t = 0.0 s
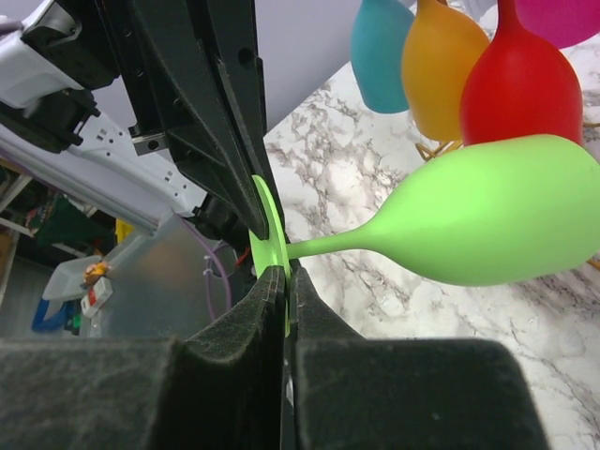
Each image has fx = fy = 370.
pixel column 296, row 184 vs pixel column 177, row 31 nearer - Pixel column 177, row 31
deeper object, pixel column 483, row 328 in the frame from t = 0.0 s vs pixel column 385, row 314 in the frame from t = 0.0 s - Pixel column 385, row 314 in the frame from t = 0.0 s
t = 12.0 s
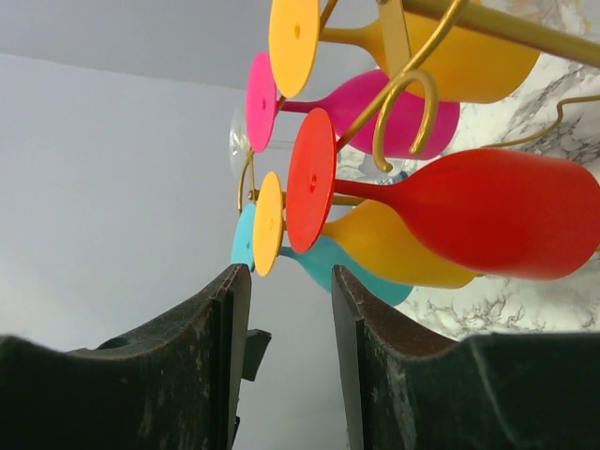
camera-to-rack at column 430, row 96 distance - 114 mm
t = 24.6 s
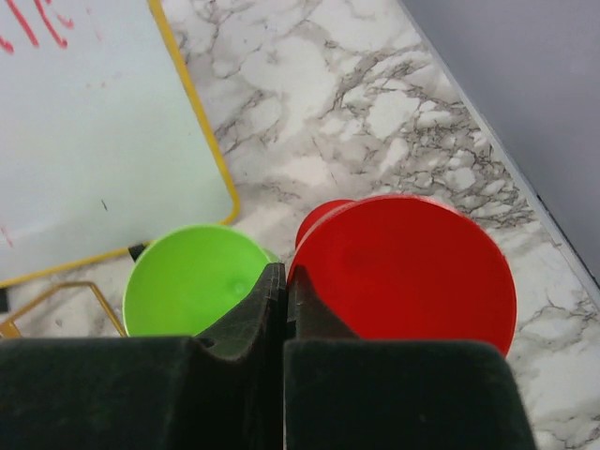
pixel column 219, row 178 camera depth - 300 mm
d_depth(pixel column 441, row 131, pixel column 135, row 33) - 155 mm
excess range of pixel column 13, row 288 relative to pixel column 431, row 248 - 189 mm
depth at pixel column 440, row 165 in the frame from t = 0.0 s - 182 mm
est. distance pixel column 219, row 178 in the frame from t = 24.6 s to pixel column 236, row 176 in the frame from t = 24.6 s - 65 mm
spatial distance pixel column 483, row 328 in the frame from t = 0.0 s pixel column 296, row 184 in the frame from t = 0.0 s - 421 mm
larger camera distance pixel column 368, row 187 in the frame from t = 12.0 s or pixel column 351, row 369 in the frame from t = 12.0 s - Pixel column 368, row 187 in the frame from t = 12.0 s
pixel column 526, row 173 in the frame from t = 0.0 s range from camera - 167 mm
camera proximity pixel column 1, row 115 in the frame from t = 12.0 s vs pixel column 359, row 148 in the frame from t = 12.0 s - Pixel column 359, row 148 in the frame from t = 12.0 s
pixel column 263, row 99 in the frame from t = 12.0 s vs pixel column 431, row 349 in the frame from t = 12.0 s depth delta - 222 mm
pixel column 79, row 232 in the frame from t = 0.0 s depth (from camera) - 2319 mm
